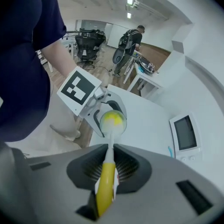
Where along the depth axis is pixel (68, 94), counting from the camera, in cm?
11.1 centimetres
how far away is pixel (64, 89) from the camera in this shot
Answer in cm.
10.4 centimetres
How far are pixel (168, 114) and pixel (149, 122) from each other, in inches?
14.6 inches
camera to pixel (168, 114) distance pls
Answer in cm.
61.3 centimetres
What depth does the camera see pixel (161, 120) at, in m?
0.534 metres
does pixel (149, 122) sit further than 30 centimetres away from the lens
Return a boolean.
true
